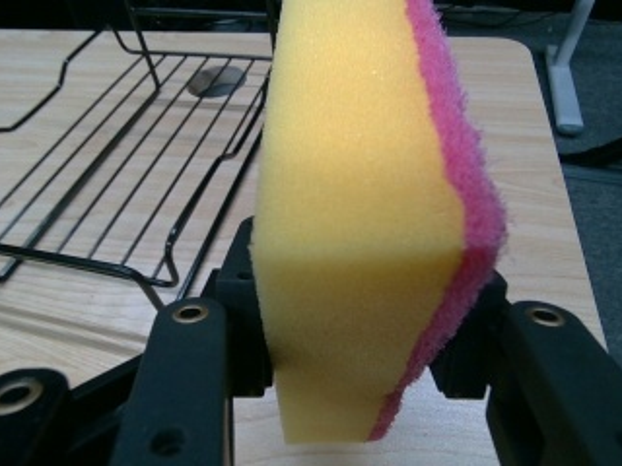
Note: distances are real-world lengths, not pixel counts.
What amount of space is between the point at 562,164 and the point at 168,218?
1.19 meters

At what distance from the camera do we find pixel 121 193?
271mm

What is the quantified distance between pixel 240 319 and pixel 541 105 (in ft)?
0.98

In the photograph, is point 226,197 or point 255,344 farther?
point 226,197

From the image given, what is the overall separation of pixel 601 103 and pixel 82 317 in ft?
5.15

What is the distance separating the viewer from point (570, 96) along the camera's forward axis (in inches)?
50.54

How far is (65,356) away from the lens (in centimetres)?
19.9

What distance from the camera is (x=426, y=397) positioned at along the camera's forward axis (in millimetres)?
175

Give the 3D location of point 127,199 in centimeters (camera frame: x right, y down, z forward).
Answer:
(-11.6, -2.1, 26.6)

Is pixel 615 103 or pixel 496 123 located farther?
pixel 615 103

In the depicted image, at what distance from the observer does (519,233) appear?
0.23 m

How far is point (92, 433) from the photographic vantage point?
2.42 inches

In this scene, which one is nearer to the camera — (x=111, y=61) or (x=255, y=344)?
(x=255, y=344)

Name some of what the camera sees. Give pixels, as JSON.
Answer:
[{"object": "yellow sponge", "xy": [364, 222]}]

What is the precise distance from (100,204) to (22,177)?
0.07 metres

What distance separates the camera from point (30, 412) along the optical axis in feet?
0.17

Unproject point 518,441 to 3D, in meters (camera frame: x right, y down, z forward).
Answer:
(0.033, 0.033, 0.067)

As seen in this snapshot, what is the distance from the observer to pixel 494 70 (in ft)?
1.08
